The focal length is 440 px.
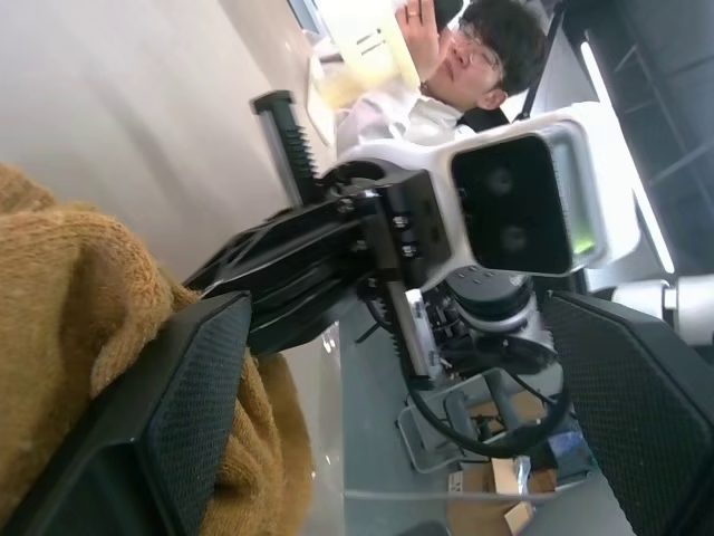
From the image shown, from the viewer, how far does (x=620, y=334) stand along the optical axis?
7.4 centimetres

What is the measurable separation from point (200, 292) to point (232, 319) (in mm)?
23

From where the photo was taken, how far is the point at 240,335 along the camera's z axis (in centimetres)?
9.2

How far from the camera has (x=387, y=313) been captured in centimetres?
15.5

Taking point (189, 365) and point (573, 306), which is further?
point (573, 306)

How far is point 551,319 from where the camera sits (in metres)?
0.100

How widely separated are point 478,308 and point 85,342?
10.18 inches

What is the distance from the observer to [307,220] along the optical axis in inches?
4.80

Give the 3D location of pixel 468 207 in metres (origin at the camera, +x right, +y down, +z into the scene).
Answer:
(0.036, -0.021, 0.146)

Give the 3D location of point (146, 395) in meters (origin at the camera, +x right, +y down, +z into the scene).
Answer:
(-0.029, 0.017, 0.059)

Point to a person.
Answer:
[469,57]

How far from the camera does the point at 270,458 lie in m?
0.098

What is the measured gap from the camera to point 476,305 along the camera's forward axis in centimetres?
29.2

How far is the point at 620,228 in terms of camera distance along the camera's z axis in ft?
0.377

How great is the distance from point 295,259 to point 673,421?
8.4 cm

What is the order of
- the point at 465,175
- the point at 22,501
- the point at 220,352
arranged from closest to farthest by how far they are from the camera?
the point at 22,501, the point at 220,352, the point at 465,175

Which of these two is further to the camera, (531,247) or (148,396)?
(531,247)

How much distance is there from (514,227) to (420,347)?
53 mm
